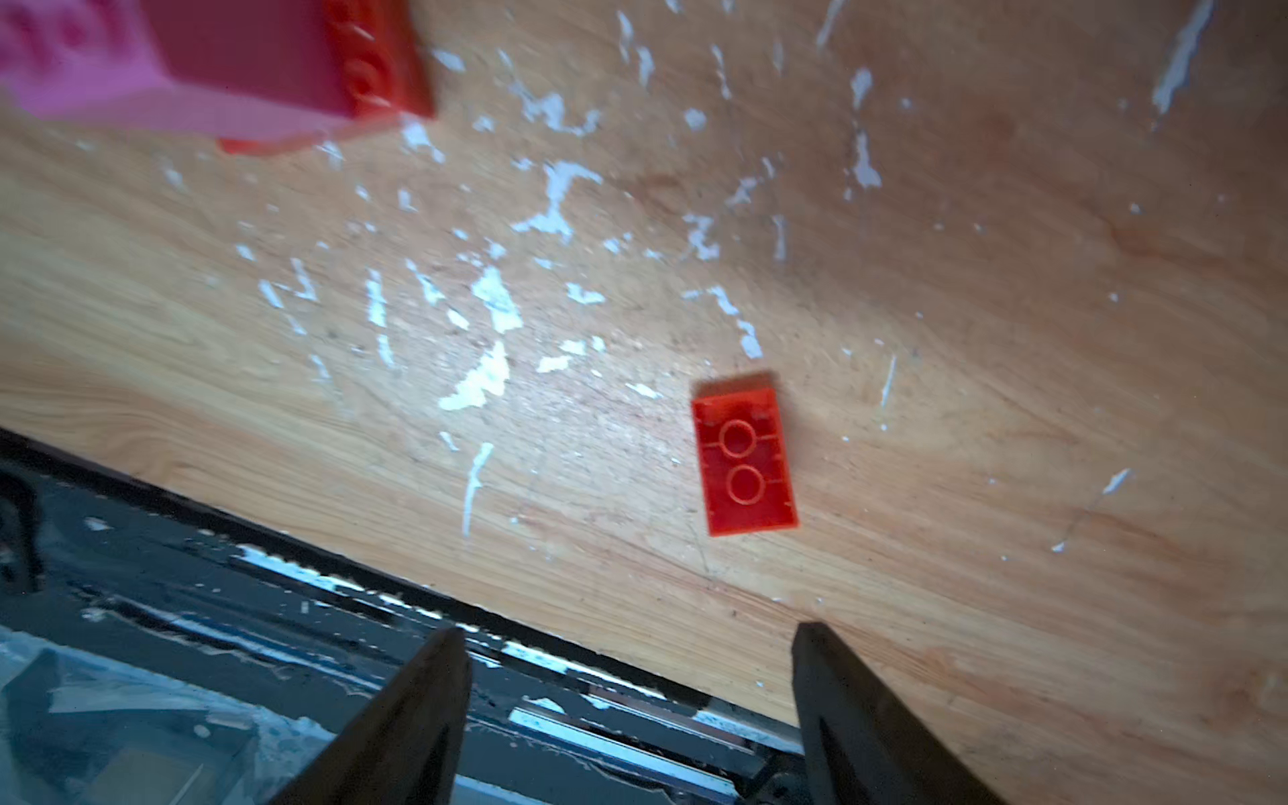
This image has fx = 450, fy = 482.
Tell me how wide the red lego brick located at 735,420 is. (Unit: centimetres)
3.2 centimetres
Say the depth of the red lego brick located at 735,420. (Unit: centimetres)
17.2 centimetres
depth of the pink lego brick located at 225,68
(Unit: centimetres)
9.5 centimetres
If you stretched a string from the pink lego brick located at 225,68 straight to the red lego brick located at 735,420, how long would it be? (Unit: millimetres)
165 millimetres
